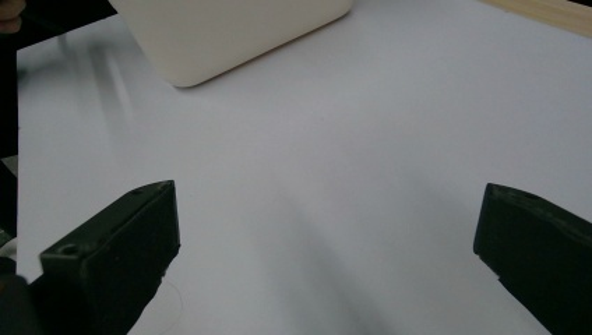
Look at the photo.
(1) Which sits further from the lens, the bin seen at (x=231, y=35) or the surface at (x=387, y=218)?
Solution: bin seen at (x=231, y=35)
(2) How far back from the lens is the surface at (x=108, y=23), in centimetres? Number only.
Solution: 47.3
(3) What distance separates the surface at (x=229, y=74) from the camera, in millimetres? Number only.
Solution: 329
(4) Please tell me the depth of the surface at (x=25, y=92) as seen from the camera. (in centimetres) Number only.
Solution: 37.4
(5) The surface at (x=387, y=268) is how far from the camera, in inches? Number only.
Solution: 6.9
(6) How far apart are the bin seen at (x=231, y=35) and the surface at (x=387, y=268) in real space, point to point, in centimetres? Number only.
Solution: 25.4
